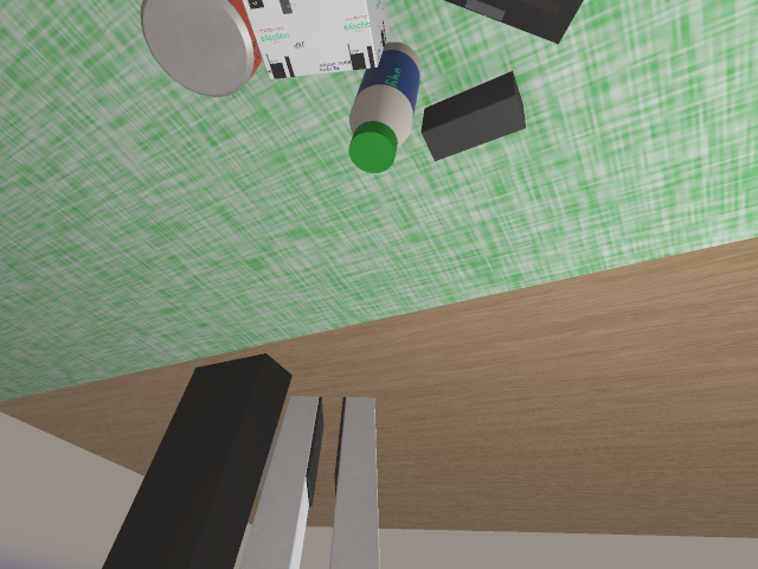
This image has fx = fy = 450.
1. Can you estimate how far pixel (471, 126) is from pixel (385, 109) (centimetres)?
8.9
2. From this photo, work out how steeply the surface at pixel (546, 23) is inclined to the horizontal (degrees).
0
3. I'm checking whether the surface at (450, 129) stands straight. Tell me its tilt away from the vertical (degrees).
89
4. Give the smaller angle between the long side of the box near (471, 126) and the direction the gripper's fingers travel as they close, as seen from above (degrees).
29
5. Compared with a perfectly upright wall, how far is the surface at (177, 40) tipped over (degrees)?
90
